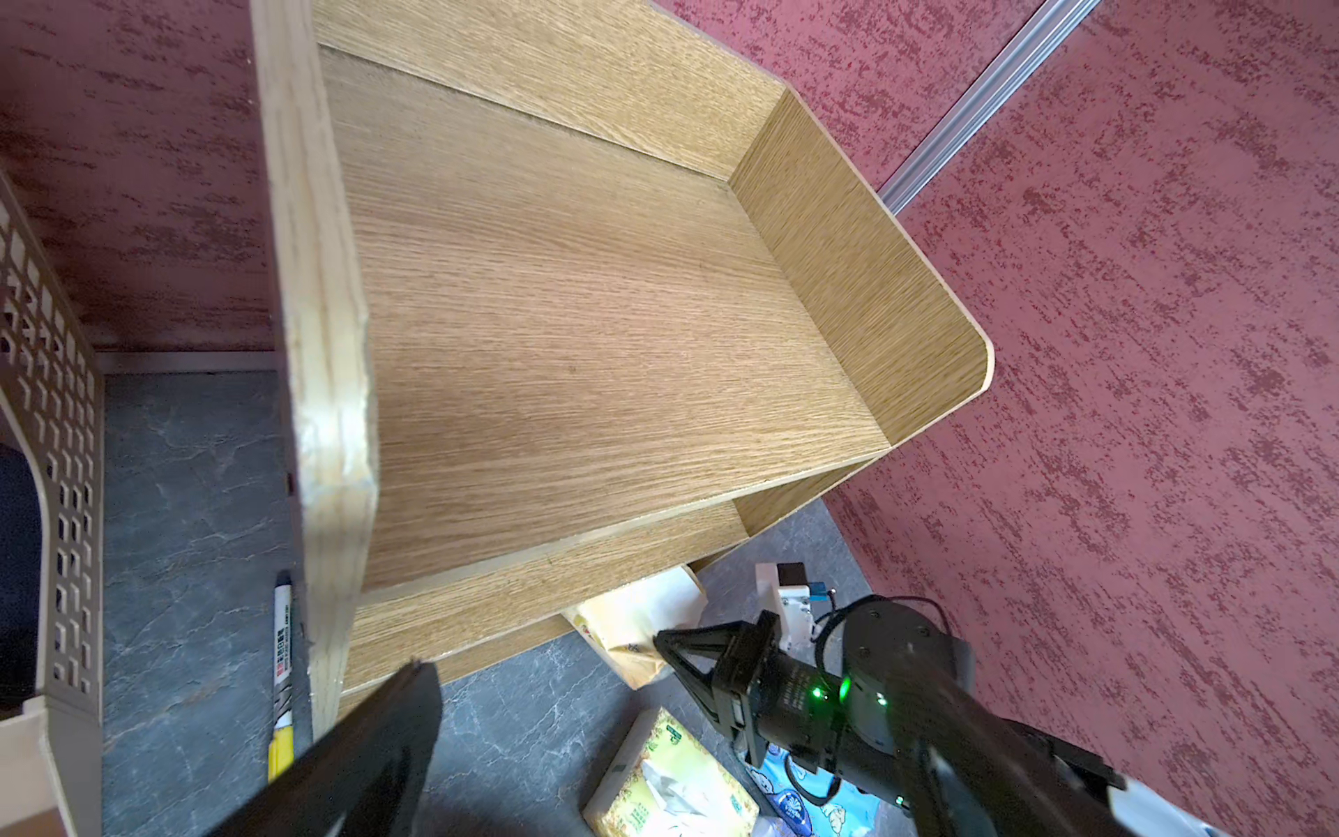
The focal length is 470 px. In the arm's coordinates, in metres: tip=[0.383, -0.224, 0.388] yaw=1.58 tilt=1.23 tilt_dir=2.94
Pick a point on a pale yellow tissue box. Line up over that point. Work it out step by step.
Pale yellow tissue box: at (667, 792)
Going straight down, the gripper lands at: (567, 726)
Gap right in the image ≈ 0.186 m
Gap up in the image ≈ 0.006 m (as if seen from straight overhead; perspective puts the point's pixel below the landing spot)
Image right, in the arm's axes = (cos(yaw), sin(yaw)) = (cos(1.58), sin(1.58)) = (-0.009, 1.000)
Image up, in the arm's axes = (-sin(yaw), cos(yaw)) = (-1.000, -0.009)
Move = gap right × image right + gap up × image up = 0.186 × (-0.009, 1.000) + 0.006 × (-1.000, -0.009) = (-0.008, 0.186) m
New position = tip + move = (0.383, -0.224) + (-0.008, 0.186) = (0.375, -0.038) m
Length of the move = √((-0.008)² + 0.186²) = 0.186 m
Lined up before moving (within 0.02 m)? 0.186 ≥ 0.02, so no
